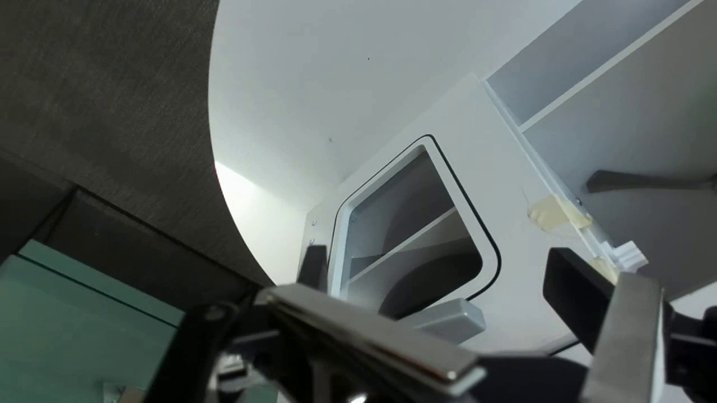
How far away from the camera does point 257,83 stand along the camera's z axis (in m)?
0.481

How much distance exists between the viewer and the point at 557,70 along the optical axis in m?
0.397

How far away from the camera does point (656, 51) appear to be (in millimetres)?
280

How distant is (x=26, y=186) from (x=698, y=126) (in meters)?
1.945

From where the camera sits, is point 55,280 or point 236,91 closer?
point 236,91

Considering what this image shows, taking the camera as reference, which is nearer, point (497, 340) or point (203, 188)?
point (497, 340)

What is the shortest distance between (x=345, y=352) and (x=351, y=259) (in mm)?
323

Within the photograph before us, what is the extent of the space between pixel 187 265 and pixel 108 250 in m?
0.323

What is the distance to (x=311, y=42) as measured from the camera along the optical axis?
453 mm

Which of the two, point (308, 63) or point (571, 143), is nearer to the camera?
point (571, 143)

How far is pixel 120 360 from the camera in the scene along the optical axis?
4.732ft

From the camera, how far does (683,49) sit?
0.278 m

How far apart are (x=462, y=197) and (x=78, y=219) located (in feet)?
5.844

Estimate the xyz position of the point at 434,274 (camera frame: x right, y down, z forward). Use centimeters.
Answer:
(5.8, 5.6, 32.0)

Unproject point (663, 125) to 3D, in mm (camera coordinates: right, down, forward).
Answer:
(229, -59, 311)

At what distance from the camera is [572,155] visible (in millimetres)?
327

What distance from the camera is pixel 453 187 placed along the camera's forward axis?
0.315 meters

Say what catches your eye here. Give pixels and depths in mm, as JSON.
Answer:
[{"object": "oven door", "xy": [465, 207], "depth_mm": 290}]
